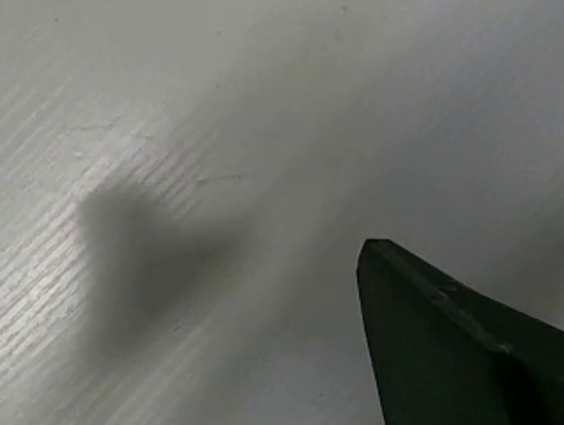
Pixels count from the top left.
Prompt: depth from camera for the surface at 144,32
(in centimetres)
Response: Around 19.6 centimetres.

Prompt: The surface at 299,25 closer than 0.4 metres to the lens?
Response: yes

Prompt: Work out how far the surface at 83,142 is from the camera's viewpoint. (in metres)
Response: Approximately 0.197 metres.

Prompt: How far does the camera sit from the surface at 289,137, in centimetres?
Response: Depth: 20.0 centimetres.

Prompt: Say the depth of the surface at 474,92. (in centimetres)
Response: Its depth is about 20.1 centimetres.

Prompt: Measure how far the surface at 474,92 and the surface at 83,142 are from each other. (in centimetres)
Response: The distance is about 11.2 centimetres.

